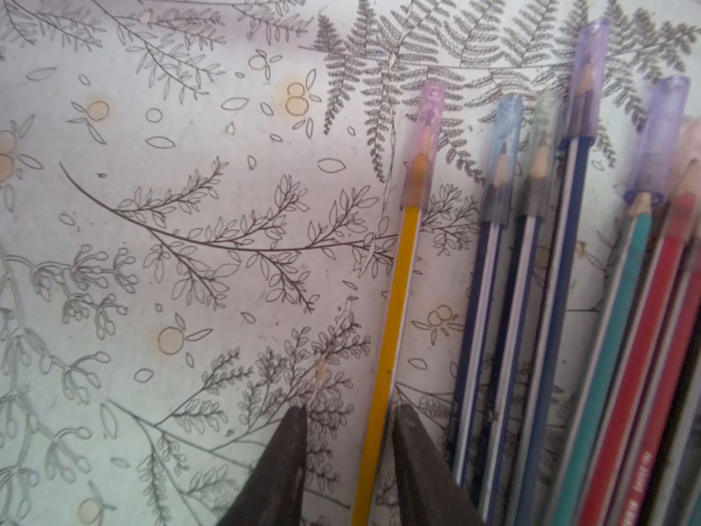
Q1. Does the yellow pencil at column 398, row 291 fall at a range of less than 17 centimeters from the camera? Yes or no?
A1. yes

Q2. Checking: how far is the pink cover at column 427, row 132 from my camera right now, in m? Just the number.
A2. 0.114

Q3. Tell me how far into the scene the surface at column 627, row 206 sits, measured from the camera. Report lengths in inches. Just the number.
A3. 4.4

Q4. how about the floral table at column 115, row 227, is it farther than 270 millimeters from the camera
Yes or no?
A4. no

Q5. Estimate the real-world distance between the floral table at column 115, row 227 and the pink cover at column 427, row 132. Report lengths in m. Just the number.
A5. 0.122

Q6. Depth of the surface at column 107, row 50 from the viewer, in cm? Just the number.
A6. 11.9

